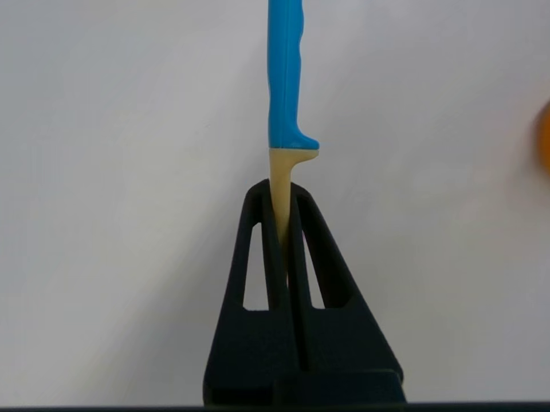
The distance between the lens and pixel (x=464, y=229) is 20.5 centimetres.
The range from the camera to pixel (x=6, y=258) is 19.0 centimetres.
The distance between the lens and pixel (x=62, y=60) is 18.1 centimetres.
The estimated depth of pixel (x=61, y=155) from the camera is 18.6 centimetres.
The distance from pixel (x=167, y=188) to pixel (x=464, y=229) is 16.1 centimetres.
Taking depth into account, pixel (x=351, y=145) and pixel (x=83, y=266) are 15.7 centimetres apart.
Taking depth into account, pixel (x=62, y=60) and pixel (x=61, y=155) are 4.8 centimetres apart.
